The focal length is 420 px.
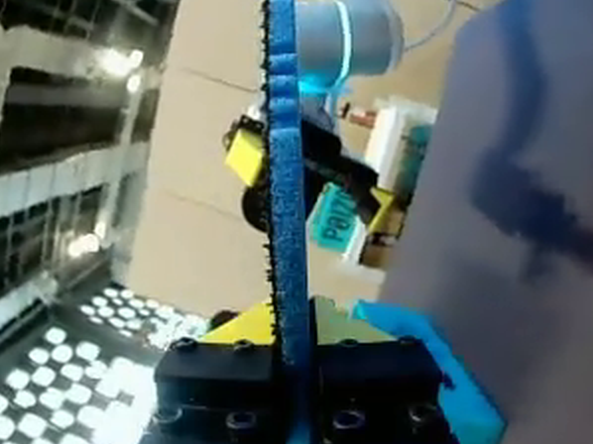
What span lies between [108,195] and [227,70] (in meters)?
6.067

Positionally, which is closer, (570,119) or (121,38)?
(570,119)

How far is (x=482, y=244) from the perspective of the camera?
0.621 m

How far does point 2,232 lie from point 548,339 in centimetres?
672.5

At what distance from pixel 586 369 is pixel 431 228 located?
0.547m

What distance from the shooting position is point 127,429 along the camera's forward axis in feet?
19.671

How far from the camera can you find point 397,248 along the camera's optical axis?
3.388 feet

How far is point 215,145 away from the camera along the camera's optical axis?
2.336 m

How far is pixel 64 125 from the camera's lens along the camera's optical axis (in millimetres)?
5783

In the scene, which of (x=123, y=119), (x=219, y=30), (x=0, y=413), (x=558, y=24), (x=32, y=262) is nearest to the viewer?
(x=558, y=24)

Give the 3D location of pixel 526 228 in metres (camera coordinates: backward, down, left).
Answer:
(-0.509, 0.022, -0.309)

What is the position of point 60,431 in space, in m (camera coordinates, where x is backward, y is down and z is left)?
(-5.290, 3.514, 3.623)

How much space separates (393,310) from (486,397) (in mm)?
288

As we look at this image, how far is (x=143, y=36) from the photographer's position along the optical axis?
20.925 ft

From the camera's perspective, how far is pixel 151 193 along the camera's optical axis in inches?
97.08

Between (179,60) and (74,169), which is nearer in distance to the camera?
(179,60)

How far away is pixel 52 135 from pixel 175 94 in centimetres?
464.0

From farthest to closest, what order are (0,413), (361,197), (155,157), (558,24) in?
1. (0,413)
2. (155,157)
3. (558,24)
4. (361,197)

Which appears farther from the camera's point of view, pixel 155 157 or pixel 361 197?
pixel 155 157

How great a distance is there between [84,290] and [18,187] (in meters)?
2.876

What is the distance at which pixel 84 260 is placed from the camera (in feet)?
24.479

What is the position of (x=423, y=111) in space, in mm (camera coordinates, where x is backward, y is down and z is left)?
(-1693, -457, -546)

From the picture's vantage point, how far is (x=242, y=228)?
2.541m
